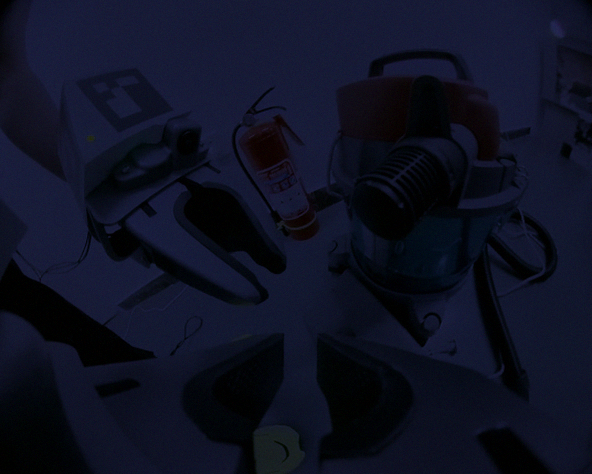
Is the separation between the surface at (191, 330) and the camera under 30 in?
yes
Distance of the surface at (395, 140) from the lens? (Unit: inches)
about 5.5 in
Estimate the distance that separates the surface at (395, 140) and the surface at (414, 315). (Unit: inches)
about 12.2 in
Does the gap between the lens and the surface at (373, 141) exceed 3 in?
yes
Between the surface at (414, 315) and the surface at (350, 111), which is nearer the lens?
the surface at (350, 111)
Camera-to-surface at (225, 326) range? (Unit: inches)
about 19.5 in
